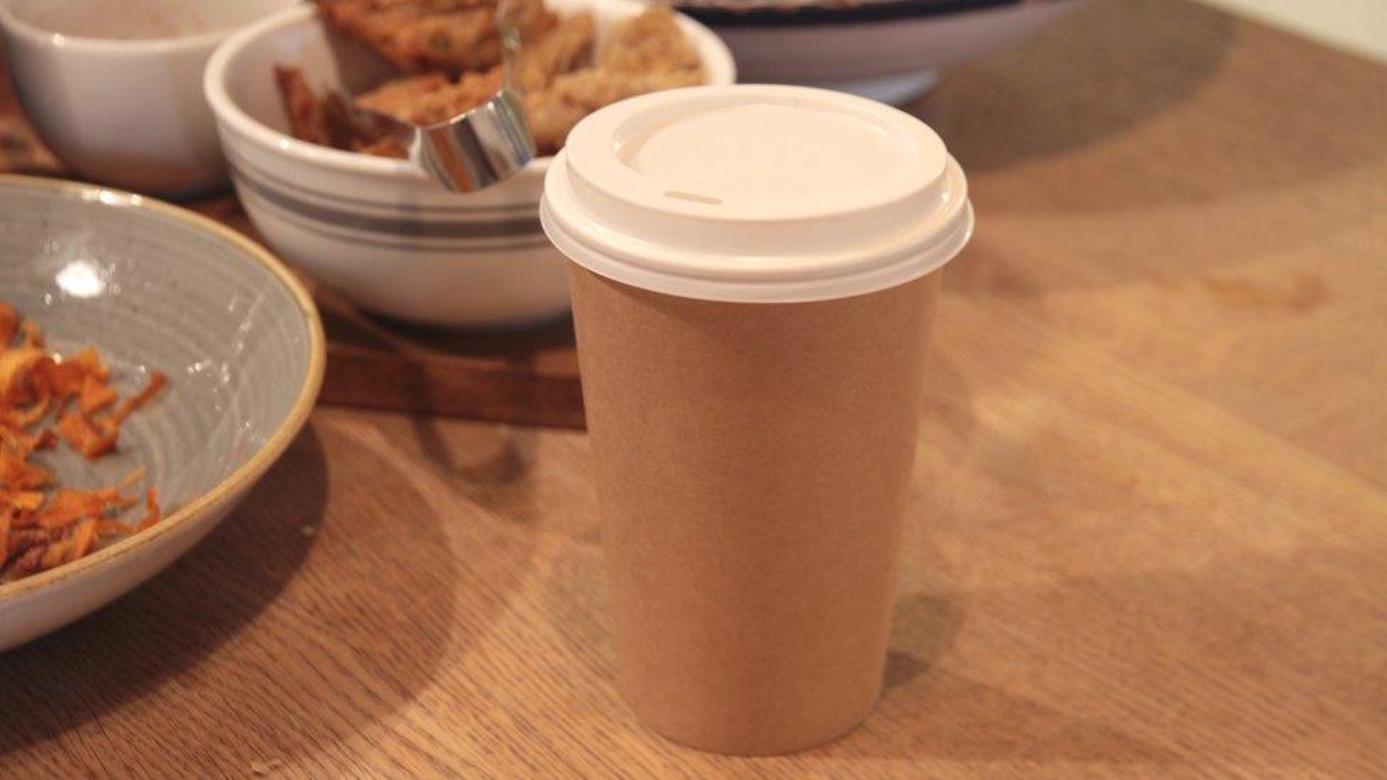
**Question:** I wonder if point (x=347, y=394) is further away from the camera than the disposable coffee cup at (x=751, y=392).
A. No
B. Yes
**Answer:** B.

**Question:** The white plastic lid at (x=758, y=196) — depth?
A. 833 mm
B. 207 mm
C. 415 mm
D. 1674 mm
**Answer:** C.

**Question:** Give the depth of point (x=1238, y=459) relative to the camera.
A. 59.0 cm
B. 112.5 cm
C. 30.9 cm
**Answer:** A.

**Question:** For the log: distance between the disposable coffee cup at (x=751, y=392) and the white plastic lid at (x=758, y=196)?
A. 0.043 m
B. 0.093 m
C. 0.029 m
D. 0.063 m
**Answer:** A.

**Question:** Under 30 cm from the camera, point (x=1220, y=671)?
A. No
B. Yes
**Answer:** A.

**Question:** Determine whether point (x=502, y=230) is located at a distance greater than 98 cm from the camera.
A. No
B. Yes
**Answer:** A.

